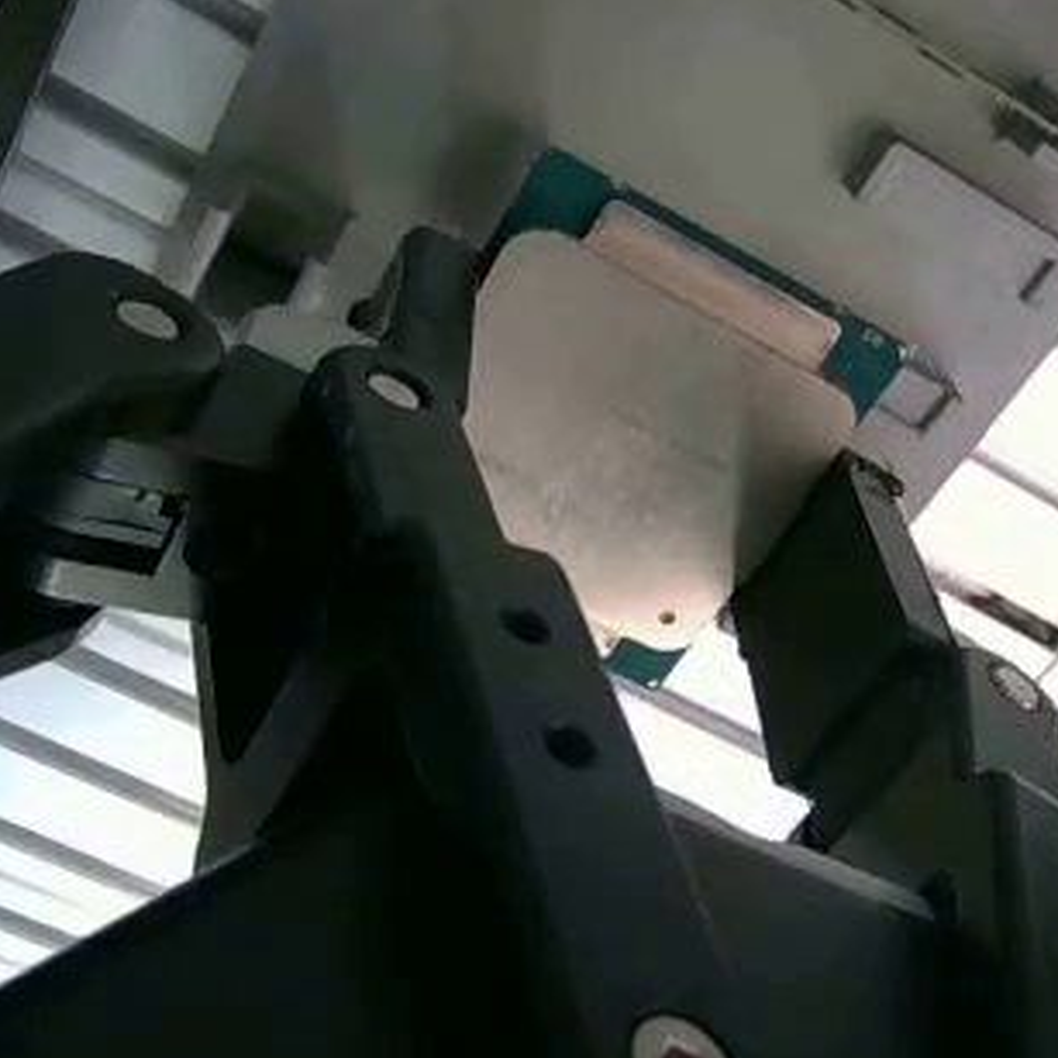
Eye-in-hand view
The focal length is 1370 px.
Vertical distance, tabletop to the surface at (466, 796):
287 mm
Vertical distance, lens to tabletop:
344 mm
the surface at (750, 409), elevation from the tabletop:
215 mm
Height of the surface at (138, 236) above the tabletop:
0 mm
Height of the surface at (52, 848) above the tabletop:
0 mm
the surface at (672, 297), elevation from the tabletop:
214 mm
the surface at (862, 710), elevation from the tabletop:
242 mm
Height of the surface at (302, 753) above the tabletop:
270 mm
